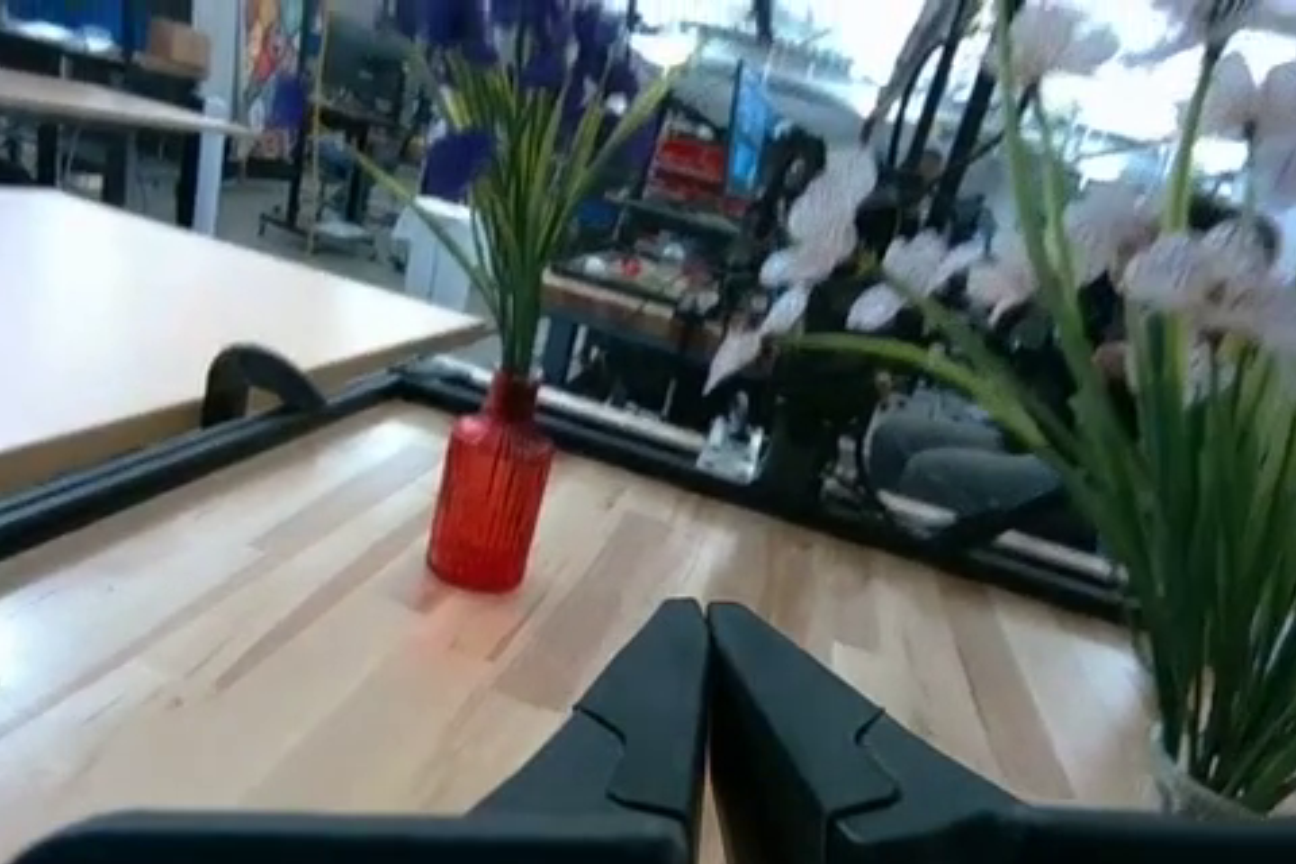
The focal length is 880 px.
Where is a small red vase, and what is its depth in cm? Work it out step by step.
Position in the image: (498, 446)
Edge pixels: (470, 586), (516, 376)
Span in the image = sqrt((516 - 470)^2 + (586 - 376)^2) = 215 px
Actual span ≈ 12.5 cm
Distance = focal length * actual span / span in the image = 880 * 12.5 / 215 = 51.2 cm
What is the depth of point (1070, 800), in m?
0.458
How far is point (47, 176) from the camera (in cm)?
326.2
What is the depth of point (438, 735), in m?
0.383
